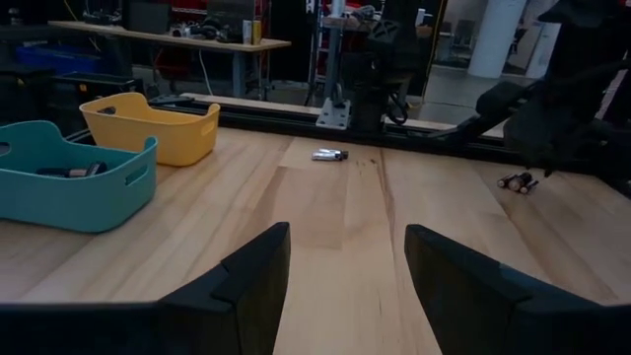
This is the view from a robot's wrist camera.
| end effector lateral offset to the teal bin at (89, 205) | Left: 20 centimetres. |
| the teal bin at (89, 205) approach-axis distance ahead of gripper | 14 centimetres. |
| required lateral move for the yellow bin at (123, 121) | Left. |
| the Duracell battery at (523, 178) z distance from camera | 43 centimetres. |
